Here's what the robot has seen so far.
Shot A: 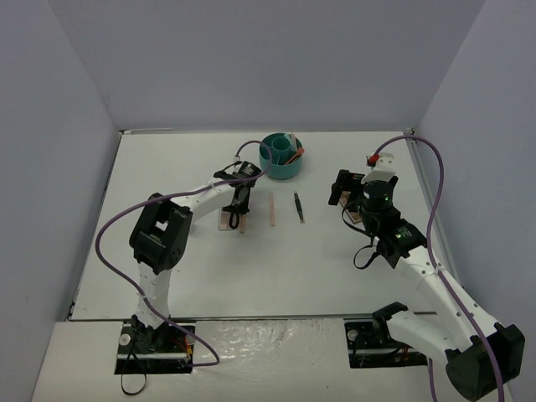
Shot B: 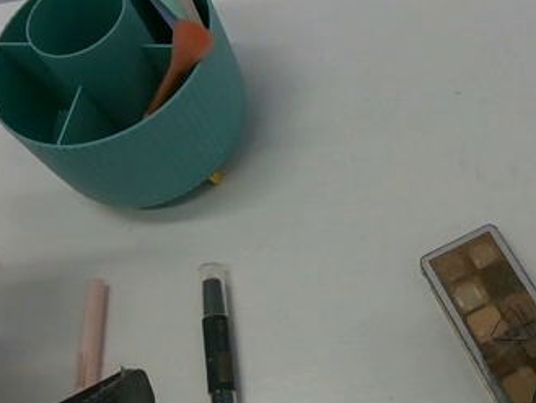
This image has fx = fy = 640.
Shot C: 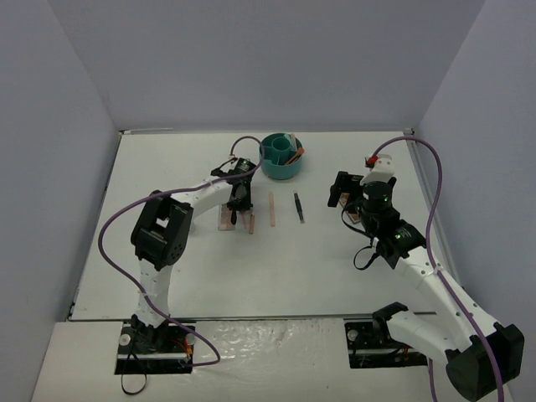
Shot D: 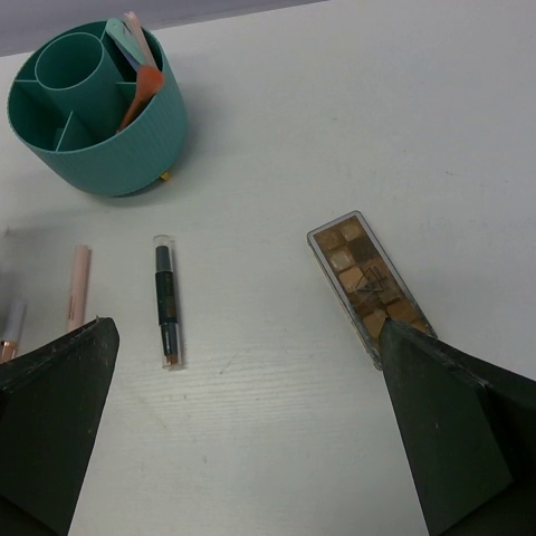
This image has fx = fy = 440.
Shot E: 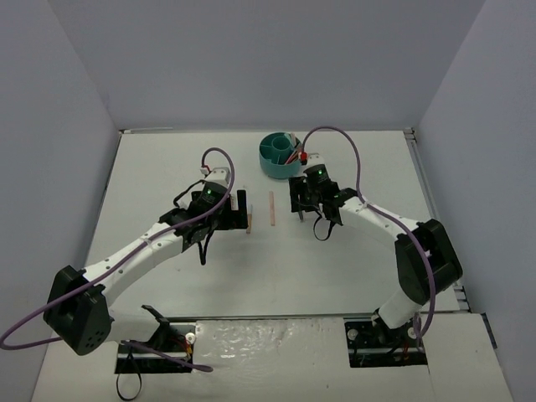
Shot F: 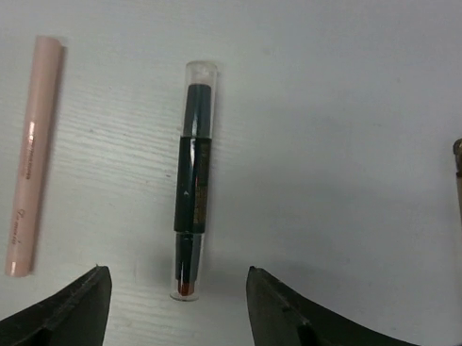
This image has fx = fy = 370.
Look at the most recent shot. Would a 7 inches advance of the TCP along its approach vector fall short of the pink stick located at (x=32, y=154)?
no
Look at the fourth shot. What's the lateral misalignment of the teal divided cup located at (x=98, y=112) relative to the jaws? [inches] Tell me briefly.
5.1 inches left, roughly.
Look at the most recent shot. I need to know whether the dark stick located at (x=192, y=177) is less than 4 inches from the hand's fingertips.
yes
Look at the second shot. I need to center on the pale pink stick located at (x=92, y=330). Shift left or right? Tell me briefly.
My answer: left.
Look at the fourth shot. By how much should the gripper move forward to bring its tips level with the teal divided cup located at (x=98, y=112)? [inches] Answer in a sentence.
It's 10.5 inches.
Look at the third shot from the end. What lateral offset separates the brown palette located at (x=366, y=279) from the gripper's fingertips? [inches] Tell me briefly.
Roughly 3.9 inches right.
